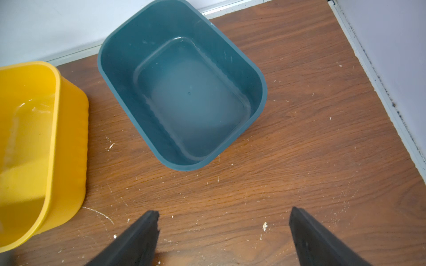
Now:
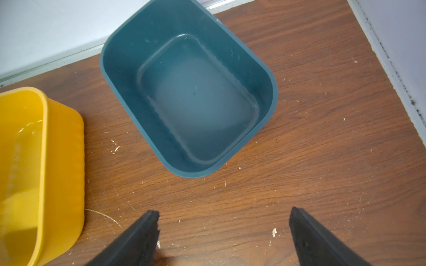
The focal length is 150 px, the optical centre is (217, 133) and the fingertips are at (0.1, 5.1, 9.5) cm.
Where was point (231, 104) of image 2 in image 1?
[224, 104]
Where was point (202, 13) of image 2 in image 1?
[198, 18]
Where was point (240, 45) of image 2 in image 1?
[232, 48]
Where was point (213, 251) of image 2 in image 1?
[206, 246]
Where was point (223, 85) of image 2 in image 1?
[217, 86]
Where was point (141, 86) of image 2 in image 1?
[137, 85]
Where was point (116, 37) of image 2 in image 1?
[114, 38]
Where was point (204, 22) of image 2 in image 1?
[199, 26]
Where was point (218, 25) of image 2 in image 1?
[212, 29]
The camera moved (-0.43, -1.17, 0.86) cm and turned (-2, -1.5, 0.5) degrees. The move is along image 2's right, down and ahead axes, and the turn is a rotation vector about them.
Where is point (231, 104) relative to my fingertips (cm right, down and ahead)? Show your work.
Match in image 1: (224, 104)
Lens distortion: small
With the camera's turn undone = (224, 104) rotated by (2, 1.5, -0.5) degrees = (228, 98)
Disparity in y = 98 - 104 = -6 px, too small to triangulate
Estimated depth ~ 24.5 cm
Right of the camera ~ 2.2 cm
Down from the camera ~ -4.4 cm
From the fingertips = (right, down, depth) - fingertips = (2.2, -4.4, 24.5) - (0.1, 5.1, 9.5) = (2.1, -9.5, 15.0) cm
Between the fingers? no
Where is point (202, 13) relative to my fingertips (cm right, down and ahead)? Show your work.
Match in image 1: (198, 18)
Lens distortion: small
With the camera's turn undone = (198, 18) rotated by (2, 1.5, -0.5) degrees = (200, 10)
Disparity in y = 10 - 13 = -3 px, too small to triangulate
Estimated depth ~ 20.4 cm
Right of the camera ~ -2.1 cm
Down from the camera ~ -15.4 cm
From the fingertips = (right, down, depth) - fingertips = (-2.1, -15.4, 20.4) - (0.1, 5.1, 9.5) = (-2.2, -20.5, 10.9) cm
Between the fingers? no
